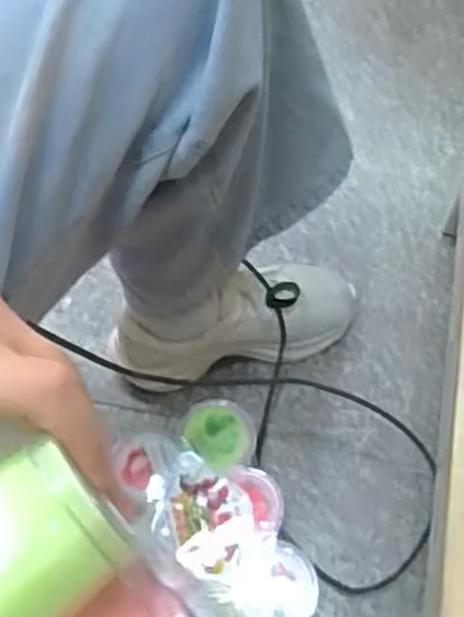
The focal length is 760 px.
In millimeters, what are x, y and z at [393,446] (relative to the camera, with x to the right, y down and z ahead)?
(155, 131, 735)

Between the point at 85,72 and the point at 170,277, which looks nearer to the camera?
the point at 85,72

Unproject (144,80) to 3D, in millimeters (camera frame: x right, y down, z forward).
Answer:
(-47, -122, 400)

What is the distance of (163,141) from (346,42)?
0.626 metres

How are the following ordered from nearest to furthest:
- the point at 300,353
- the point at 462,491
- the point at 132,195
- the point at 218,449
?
the point at 132,195, the point at 462,491, the point at 218,449, the point at 300,353

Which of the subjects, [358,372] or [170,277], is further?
[358,372]

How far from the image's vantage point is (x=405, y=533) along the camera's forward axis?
2.305 feet

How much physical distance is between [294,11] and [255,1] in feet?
0.331

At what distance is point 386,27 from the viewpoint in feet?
3.232

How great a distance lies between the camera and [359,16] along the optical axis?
99.3 cm

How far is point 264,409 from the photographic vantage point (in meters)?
0.754

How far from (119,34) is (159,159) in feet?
0.273

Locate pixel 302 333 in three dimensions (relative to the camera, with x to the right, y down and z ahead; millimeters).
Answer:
(70, 24, 757)

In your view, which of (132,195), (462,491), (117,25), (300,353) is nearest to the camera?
(117,25)

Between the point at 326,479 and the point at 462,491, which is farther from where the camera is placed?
the point at 326,479

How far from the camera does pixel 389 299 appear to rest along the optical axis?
81.0 cm

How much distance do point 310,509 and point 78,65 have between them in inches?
18.58

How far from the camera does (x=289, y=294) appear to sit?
2.374 feet

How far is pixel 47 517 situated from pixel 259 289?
51.1cm

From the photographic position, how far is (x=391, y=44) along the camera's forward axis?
970 millimetres

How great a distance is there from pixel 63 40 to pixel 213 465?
0.408 metres

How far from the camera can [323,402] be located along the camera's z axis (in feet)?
2.478

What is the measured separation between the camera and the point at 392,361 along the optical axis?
777 millimetres
